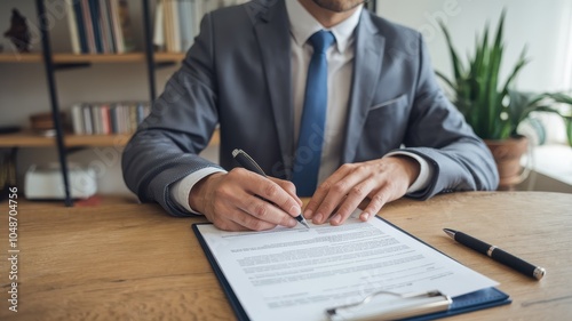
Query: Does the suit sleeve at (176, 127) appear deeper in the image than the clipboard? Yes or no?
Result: yes
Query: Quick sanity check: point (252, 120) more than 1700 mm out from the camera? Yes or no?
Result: no
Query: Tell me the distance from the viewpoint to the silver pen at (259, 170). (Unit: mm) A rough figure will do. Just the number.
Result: 849
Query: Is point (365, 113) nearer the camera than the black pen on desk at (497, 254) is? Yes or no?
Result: no
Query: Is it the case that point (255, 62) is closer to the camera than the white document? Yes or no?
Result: no
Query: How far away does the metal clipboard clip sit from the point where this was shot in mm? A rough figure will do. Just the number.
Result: 566
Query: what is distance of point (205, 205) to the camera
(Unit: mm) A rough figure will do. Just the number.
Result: 810
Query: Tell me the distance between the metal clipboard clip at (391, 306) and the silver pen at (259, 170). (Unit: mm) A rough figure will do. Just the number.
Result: 335
